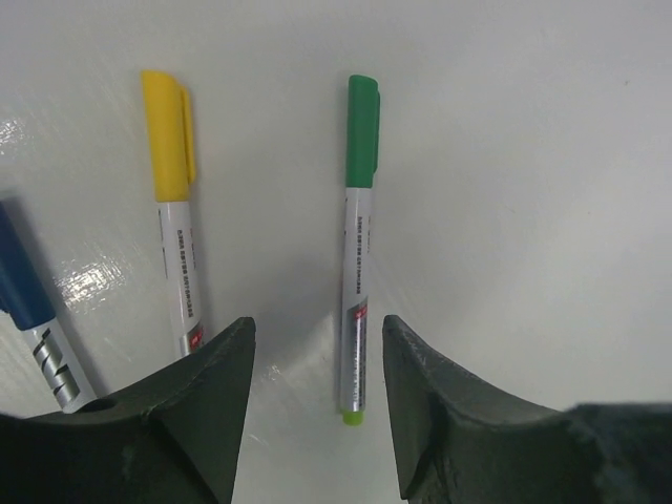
1. To pass between the green cap at [362, 88] and the yellow cap at [166, 99] without going around either, which side of the green cap at [362, 88] should the fingers skim past, left or right?
left
2. In a horizontally flipped copy of this image, which side of the yellow cap at [166, 99] would the green cap at [362, 88] be on, right or left?
left
